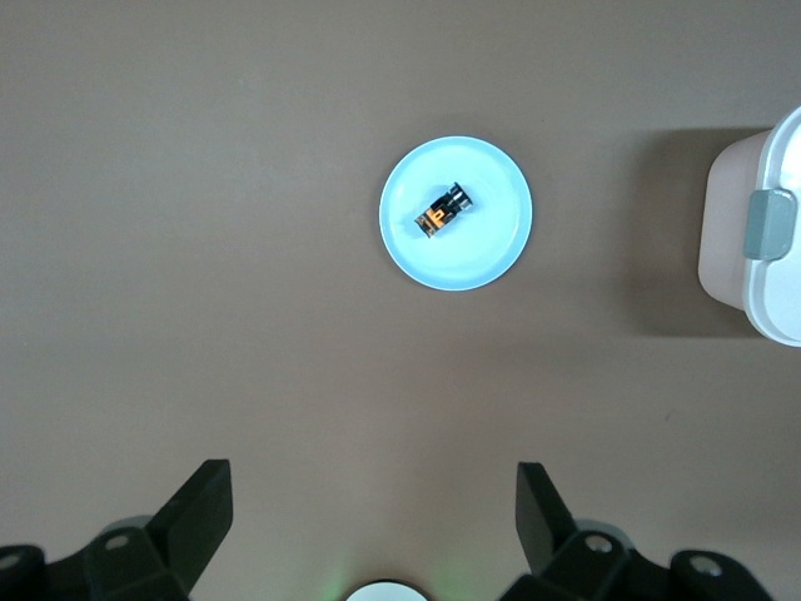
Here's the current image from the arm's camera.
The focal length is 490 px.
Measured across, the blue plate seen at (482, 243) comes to 7.4 inches.
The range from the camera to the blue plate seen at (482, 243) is 24.0 inches.
